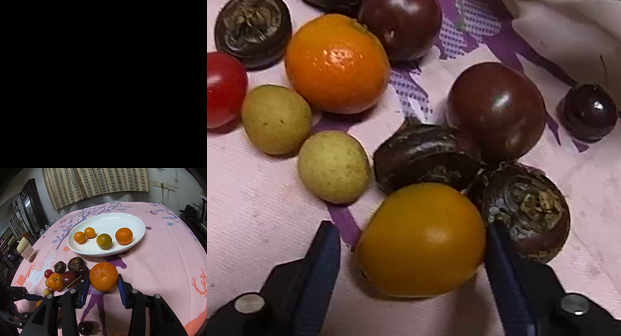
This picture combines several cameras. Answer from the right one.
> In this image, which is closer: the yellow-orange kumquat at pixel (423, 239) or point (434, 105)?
The yellow-orange kumquat at pixel (423, 239)
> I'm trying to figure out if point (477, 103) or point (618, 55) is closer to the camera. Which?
Point (477, 103)
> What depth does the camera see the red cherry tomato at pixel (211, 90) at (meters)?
0.123 m
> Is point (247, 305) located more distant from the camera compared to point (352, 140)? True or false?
False
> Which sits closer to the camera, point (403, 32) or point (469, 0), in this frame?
Point (403, 32)
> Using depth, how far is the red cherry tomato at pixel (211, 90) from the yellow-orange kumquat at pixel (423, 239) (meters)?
0.091 m
